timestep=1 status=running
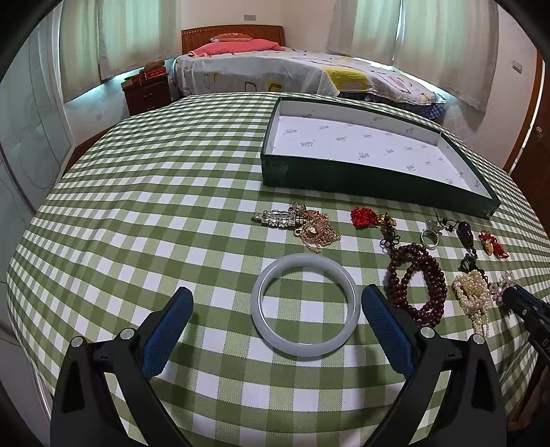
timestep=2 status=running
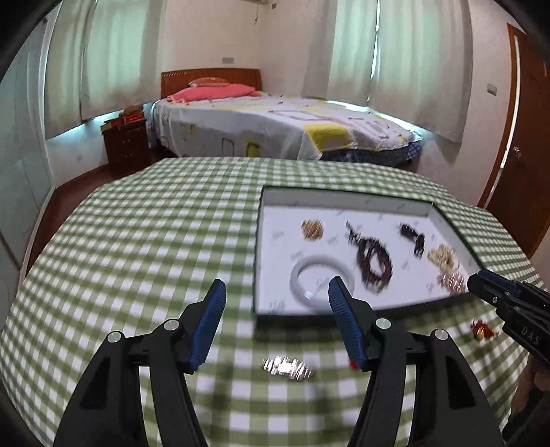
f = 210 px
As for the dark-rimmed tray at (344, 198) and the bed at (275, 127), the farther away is the bed.
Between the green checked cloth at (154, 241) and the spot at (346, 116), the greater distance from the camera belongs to the spot at (346, 116).
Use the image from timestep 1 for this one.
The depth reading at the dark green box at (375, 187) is 189 millimeters.
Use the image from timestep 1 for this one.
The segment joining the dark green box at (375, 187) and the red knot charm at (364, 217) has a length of 41 millimeters.
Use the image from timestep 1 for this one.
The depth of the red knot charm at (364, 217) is 171 millimeters.
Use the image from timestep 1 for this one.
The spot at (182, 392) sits 86 millimeters from the camera.
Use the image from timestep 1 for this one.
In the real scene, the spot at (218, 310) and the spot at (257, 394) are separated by 59 millimeters, point to point.
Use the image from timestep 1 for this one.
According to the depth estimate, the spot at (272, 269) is 140 millimeters from the camera.
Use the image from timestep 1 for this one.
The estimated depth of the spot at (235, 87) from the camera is 869 millimeters.
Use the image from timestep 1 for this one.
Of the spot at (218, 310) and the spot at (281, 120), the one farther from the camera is the spot at (281, 120).
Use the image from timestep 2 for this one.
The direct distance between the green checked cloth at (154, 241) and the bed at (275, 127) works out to 533 millimeters.
